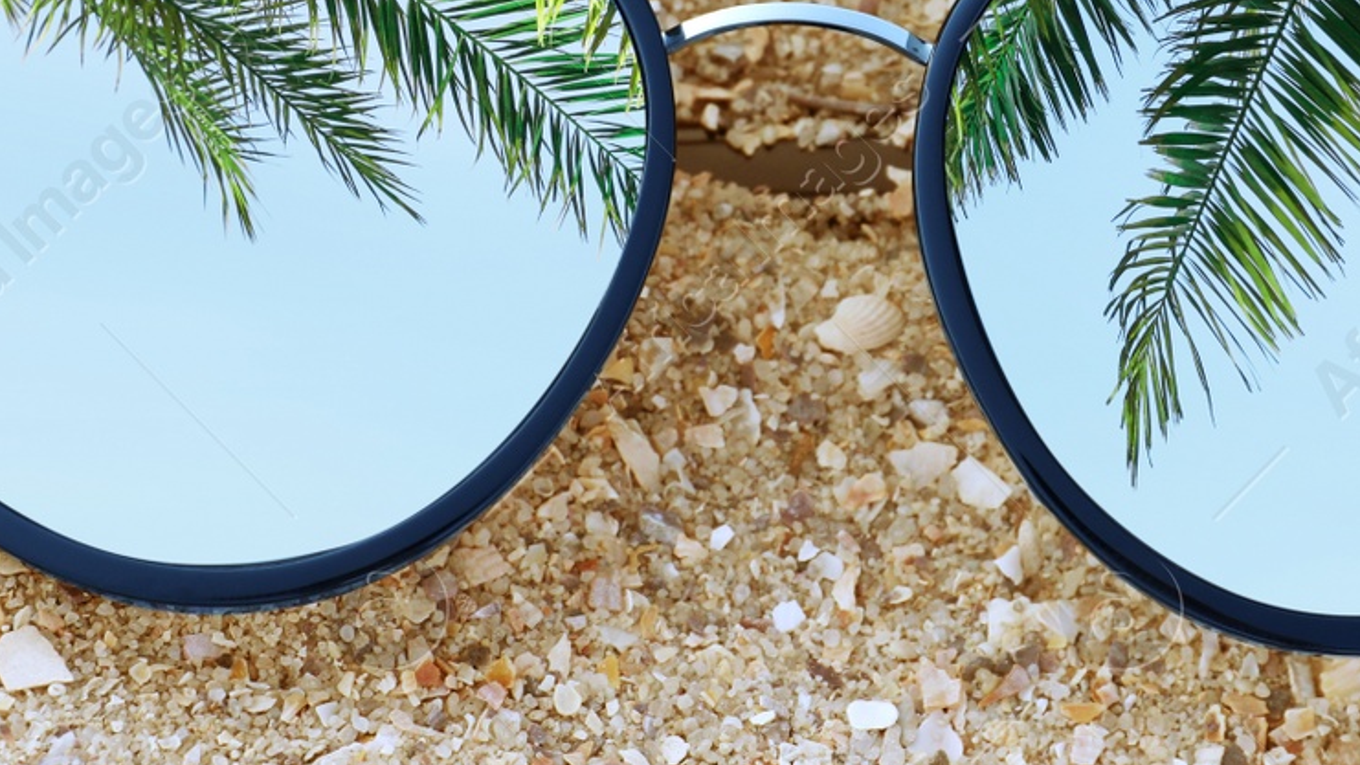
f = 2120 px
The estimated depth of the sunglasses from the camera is six inches.
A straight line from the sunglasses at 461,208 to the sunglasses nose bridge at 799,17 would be one inch long.
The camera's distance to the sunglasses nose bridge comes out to six inches.
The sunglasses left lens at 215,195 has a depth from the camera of six inches.
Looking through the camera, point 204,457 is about six inches away.
